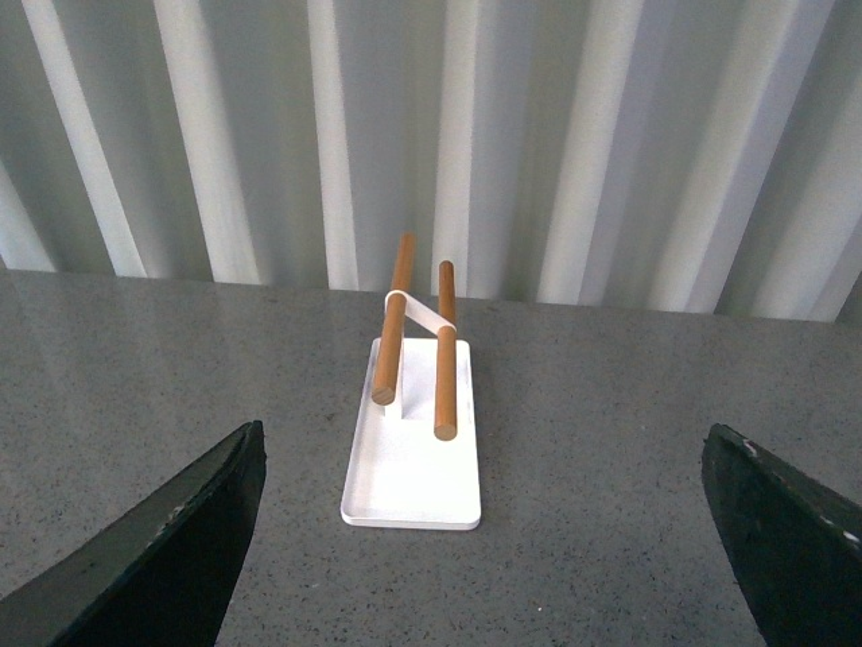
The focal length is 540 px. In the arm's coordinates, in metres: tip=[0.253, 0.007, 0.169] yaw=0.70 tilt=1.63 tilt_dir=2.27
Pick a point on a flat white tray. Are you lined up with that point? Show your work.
Flat white tray: pixel (411, 485)
Spot straight below the gripper: below the image
Gap right in the image ≈ -0.017 m
Gap up in the image ≈ 0.254 m
Image right, in the arm's axes = (cos(yaw), sin(yaw)) = (cos(0.70), sin(0.70)) = (0.765, 0.644)
Image up, in the arm's axes = (-sin(yaw), cos(yaw)) = (-0.644, 0.765)
Move = gap right · image right + gap up · image up = -0.017 · (0.765, 0.644) + 0.254 · (-0.644, 0.765) = (-0.177, 0.183) m
Target = tip + move = (0.253, 0.007) + (-0.177, 0.183) = (0.076, 0.190) m
Distance to move = √((-0.177)² + 0.183²) = 0.255 m
Lined up (within 0.02 m)? 0.255 ≥ 0.02, so no
